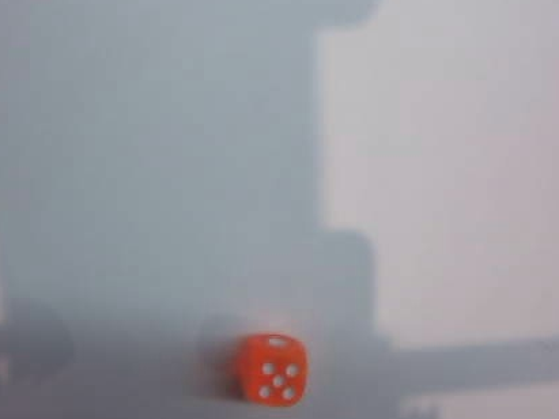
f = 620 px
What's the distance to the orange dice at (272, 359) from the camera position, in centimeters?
12.9

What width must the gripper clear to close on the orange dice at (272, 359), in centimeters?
1.5

